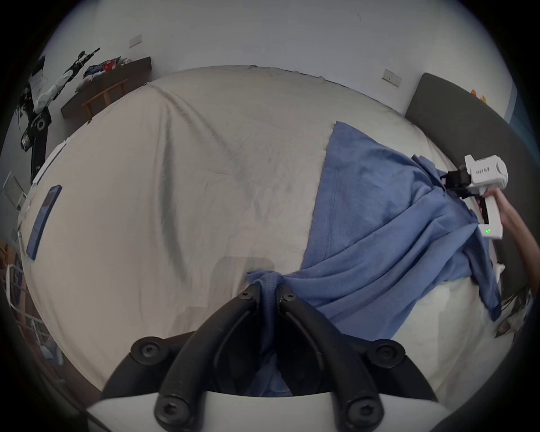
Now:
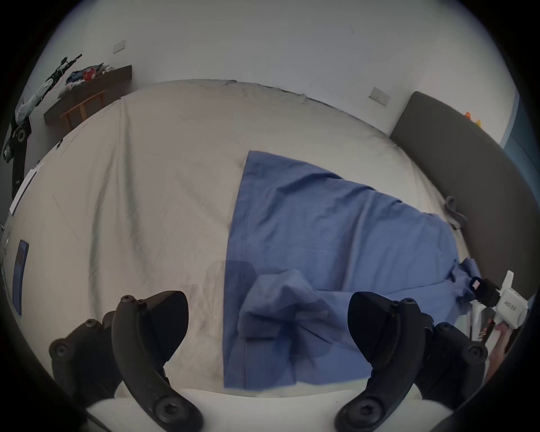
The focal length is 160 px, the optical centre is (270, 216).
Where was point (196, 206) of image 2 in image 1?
[265, 128]
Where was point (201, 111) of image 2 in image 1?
[239, 84]
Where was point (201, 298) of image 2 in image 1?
[284, 174]
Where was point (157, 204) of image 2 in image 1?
[229, 127]
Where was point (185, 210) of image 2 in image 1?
[257, 129]
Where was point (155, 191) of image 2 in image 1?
[224, 121]
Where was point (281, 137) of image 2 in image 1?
[314, 101]
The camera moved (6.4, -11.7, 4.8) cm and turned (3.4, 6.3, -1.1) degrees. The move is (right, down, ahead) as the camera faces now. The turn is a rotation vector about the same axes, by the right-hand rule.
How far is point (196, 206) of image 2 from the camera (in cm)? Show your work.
In image 1: (265, 128)
Lens distortion: too large to triangulate
Depth by eye: about 19.3 cm
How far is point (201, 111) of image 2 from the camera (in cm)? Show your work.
In image 1: (239, 84)
Lens distortion: too large to triangulate
Depth by eye: about 39.0 cm
